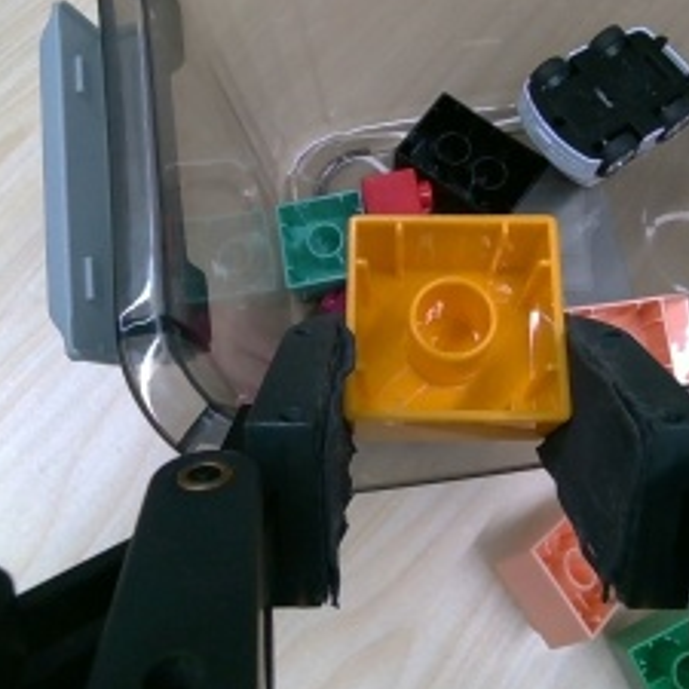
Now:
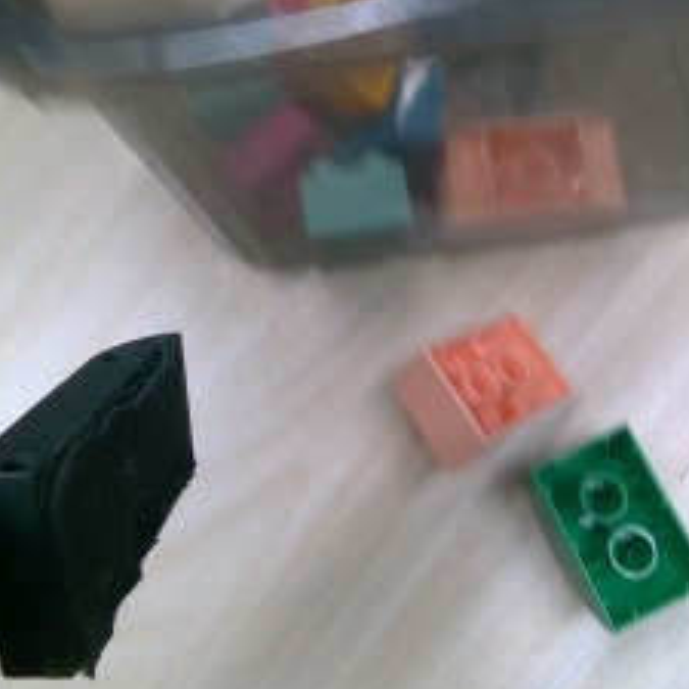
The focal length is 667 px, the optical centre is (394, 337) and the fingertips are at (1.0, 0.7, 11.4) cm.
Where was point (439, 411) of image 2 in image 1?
[538, 591]
